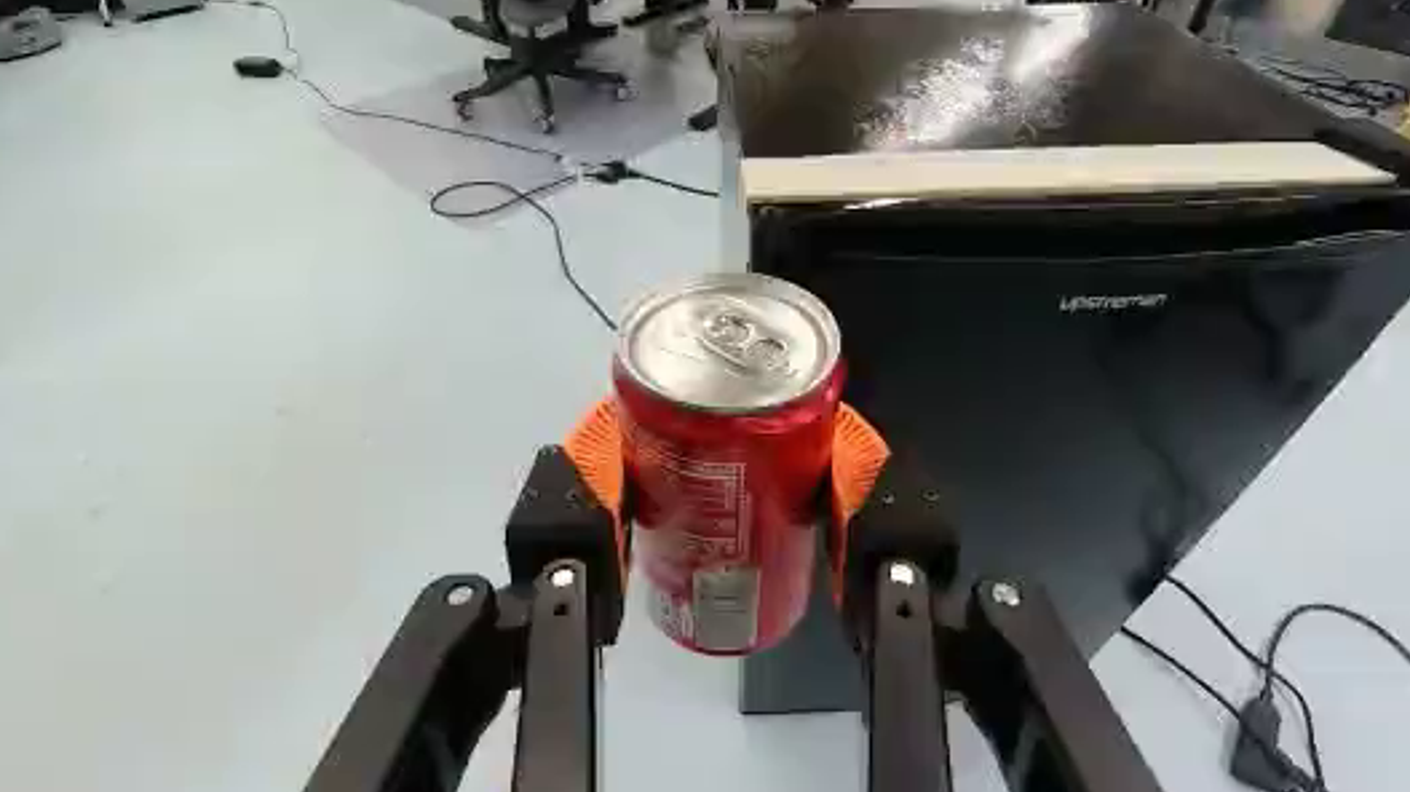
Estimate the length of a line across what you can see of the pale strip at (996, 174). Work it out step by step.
Physical span ≈ 42.4 cm
Endpoints: (742, 183), (1365, 163)
Span in pixels = sqrt((1365 - 742)^2 + (183 - 163)^2) = 623 px
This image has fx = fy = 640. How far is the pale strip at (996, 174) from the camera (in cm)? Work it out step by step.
Depth = focal length * physical span / span in pixels = 640 * 42.4 / 623 = 43.6 cm
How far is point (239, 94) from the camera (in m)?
2.524
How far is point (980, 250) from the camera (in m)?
0.392
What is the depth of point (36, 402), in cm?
130.0
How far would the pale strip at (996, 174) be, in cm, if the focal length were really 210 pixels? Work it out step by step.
Depth = focal length * physical span / span in pixels = 210 * 42.4 / 623 = 14.3 cm
